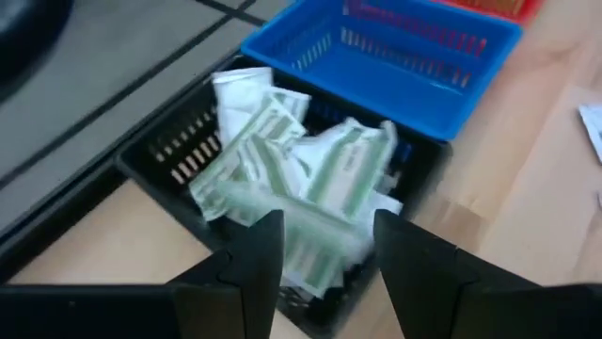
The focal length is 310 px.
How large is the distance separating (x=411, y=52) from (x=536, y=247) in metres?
0.166

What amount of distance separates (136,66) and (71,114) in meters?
0.416

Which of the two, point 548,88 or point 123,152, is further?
point 548,88

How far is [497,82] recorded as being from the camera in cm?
24.6

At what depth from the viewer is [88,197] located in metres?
0.213

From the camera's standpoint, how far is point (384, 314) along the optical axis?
0.163 m

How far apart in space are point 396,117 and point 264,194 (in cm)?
8.1

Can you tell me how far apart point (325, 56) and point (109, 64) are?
6.196ft

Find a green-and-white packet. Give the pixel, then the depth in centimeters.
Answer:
(324, 247), 13.4 centimeters

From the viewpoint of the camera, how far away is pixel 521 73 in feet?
0.813

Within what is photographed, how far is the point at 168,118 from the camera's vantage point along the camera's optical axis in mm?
189

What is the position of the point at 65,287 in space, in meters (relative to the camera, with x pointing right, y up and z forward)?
(-0.028, -0.013, 0.035)

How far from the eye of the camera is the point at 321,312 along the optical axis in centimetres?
12.1

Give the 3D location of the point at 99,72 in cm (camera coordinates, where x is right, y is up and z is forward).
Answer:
(-113.6, 55.3, 168.1)

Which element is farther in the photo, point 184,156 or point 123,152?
point 184,156

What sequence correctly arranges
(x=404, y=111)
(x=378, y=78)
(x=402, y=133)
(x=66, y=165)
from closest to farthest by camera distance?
(x=402, y=133) < (x=404, y=111) < (x=378, y=78) < (x=66, y=165)

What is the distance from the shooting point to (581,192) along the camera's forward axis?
0.188 metres

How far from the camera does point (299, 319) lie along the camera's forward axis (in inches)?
4.62
